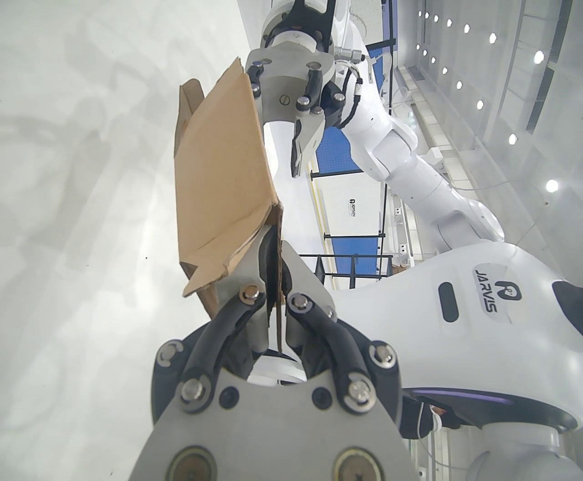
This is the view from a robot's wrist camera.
I wonder if pixel 123,90 is further away from the camera than pixel 434,48. (Y/N)
Answer:
N
Check whether the distance from the camera to pixel 475,352 is below 0.5 metres. (Y/N)
Answer:
Y
how far away is pixel 111,64 from the camera in this shot
In m, please.
Answer:
0.229 metres
Let me know the depth of pixel 92,200. In m, please.
Answer:
0.219 metres
Depth estimate for pixel 474,351, please. In m, please.
Answer:
0.284 metres
What's the distance to pixel 487,428 from the camera position (m)?
Answer:
0.279 metres
Measure the straight-line distance from pixel 474,351 to pixel 487,428. In m, please.
Answer:
0.123 metres
